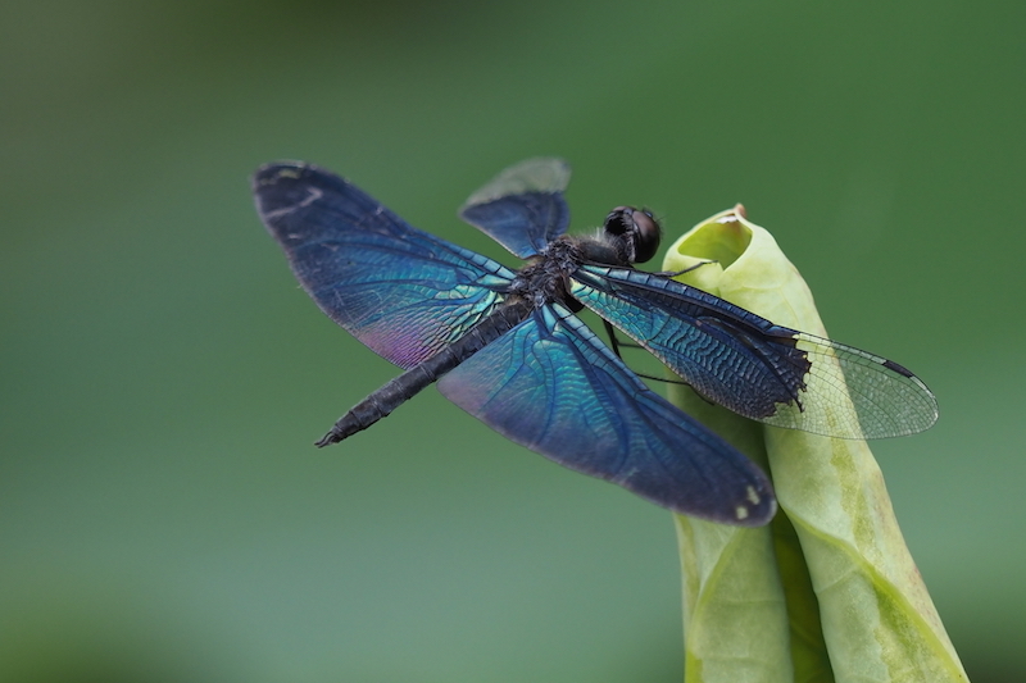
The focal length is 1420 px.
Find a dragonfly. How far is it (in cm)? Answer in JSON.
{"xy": [561, 353], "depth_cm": 13.4}
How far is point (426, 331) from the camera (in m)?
0.15
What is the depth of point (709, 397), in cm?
11.8
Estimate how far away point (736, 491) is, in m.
0.11
